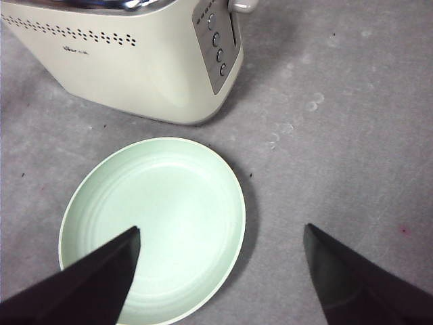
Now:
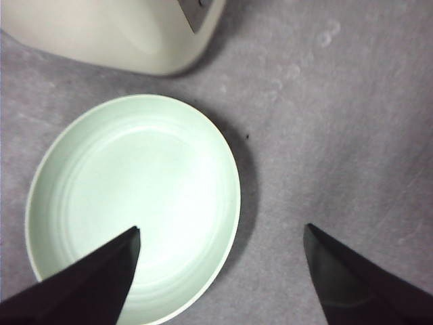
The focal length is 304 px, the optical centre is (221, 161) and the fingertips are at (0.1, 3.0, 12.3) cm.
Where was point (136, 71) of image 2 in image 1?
[163, 119]
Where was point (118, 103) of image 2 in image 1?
[148, 143]
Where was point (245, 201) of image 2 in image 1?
[248, 226]
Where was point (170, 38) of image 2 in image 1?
[197, 96]
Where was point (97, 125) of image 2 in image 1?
[128, 160]
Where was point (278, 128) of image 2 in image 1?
[275, 170]
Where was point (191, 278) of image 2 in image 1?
[198, 289]
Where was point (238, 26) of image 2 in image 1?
[245, 92]
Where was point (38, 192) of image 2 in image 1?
[71, 213]
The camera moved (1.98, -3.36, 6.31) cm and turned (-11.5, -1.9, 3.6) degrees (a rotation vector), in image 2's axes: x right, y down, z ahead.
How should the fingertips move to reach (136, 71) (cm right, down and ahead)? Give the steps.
In image 1: (163, 119)
Lens distortion: small
Corrected for the turn = (163, 119) rotated by (11.5, 1.9, -3.6) degrees = (166, 58)
Parallax in x = 166 - 136 = 30 px
Pixels from centre = 166 - 221 = -55 px
Depth = (focal length * move right - pixels from centre * move ahead) / parallax = (304 * 1.98 - (-55) * 6.31) / 30 = (601.92 - (-347.05)) / 30 = 948.97 / 30 = 31.6 cm
Right of the camera = (x - centre x) * depth / focal length = (136 - 221) * 31.6 / 304 = -8.8 cm
Down from the camera = (y - centre y) * depth / focal length = (71 - 161) * 31.6 / 304 = -9.4 cm
From the fingertips = (right, down, depth) - fingertips = (-8.8, -9.4, 31.6) - (0.1, 3.0, 12.3) = (-8.9, -12.4, 19.3) cm
Would the fingertips close on that exact spot? no
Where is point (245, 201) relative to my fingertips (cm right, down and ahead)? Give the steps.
In image 1: (248, 226)
Lens distortion: small
Corrected for the turn = (248, 226) rotated by (11.5, 1.9, -3.6) degrees = (260, 162)
Parallax in y = 162 - 201 = -39 px
Pixels from centre = 162 - 161 = 1 px
Depth = (focal length * move down - pixels from centre * move ahead) / parallax = (304 * (-3.36) - 1 * 6.31) / (-39) = (-1021.44 - 6.31) / (-39) = -1027.75 / (-39) = 26.4 cm
Right of the camera = (x - centre x) * depth / focal length = (245 - 221) * 26.4 / 304 = 2.1 cm
Down from the camera = (y - centre y) * depth / focal length = (201 - 161) * 26.4 / 304 = 3.5 cm
From the fingertips = (right, down, depth) - fingertips = (2.1, 3.5, 26.4) - (0.1, 3.0, 12.3) = (2.0, 0.5, 14.1) cm
Would the fingertips close on that exact spot? no
